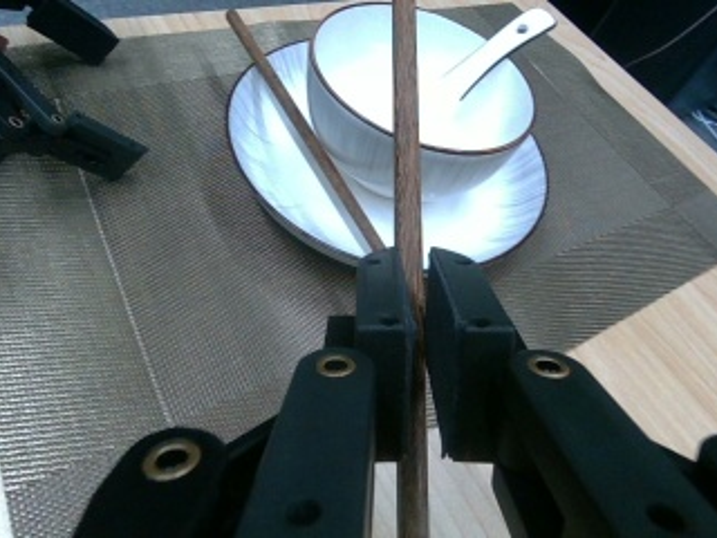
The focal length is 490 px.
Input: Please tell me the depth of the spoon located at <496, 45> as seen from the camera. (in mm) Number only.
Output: 257
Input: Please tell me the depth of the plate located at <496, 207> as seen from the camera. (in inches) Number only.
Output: 11.2
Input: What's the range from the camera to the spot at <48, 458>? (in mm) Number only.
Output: 178
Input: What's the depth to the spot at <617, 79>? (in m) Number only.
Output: 0.423
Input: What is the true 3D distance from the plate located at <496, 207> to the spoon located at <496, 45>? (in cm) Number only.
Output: 8.7
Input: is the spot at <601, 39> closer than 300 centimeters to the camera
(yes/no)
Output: Yes.
